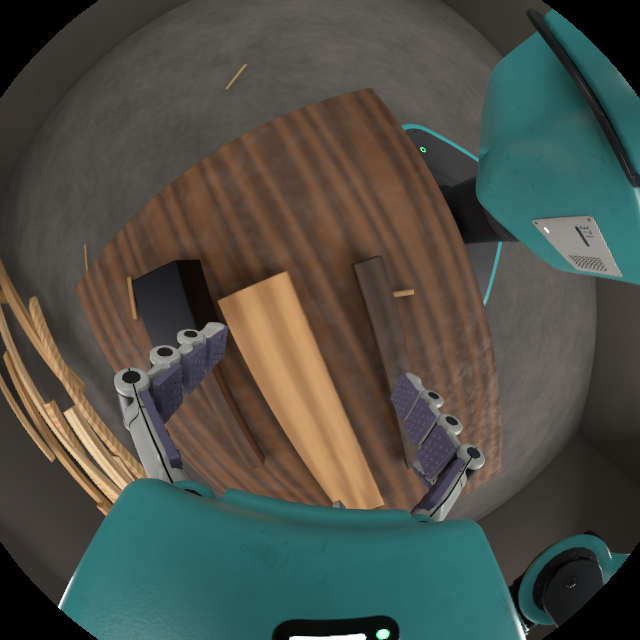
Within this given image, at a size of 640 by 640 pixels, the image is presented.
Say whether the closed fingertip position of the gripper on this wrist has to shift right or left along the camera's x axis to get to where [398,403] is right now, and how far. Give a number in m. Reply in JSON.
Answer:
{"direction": "right", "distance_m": 0.055}

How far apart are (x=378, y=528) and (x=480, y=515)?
2.999 m

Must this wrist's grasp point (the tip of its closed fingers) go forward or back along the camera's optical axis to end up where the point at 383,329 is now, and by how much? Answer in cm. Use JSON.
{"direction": "forward", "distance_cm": 24.1}

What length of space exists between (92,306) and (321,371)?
1.875ft

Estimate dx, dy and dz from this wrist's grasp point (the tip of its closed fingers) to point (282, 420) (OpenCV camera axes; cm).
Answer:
(-7.1, 17.0, 28.6)

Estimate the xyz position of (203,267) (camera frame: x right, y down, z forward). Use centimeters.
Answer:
(-21.2, -9.6, 38.4)

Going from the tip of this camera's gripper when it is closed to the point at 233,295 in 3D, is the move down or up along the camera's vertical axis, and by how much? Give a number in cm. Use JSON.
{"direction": "up", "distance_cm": 7.0}

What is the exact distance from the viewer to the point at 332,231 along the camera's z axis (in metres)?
0.384

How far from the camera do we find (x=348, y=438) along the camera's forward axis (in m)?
0.453

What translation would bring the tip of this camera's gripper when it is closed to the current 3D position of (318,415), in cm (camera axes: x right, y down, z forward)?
(0.1, 15.8, 28.7)

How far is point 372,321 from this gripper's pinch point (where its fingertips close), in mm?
254

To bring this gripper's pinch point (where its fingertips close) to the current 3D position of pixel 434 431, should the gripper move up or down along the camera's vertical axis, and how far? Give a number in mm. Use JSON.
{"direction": "down", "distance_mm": 25}

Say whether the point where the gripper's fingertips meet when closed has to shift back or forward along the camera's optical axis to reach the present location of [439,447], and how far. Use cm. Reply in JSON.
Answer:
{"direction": "back", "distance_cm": 6.0}

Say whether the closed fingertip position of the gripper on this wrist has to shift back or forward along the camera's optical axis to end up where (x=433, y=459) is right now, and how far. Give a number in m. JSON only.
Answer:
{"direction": "back", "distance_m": 0.059}

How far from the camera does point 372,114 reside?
1.080ft

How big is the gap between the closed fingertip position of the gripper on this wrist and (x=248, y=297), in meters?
0.263

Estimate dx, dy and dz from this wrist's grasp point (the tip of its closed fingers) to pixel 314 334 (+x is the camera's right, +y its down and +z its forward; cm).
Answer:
(-0.6, -0.3, 27.8)

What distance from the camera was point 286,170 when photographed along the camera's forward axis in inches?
13.91

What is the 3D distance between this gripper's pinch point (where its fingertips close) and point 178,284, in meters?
0.268

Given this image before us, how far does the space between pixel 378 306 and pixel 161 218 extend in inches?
17.40
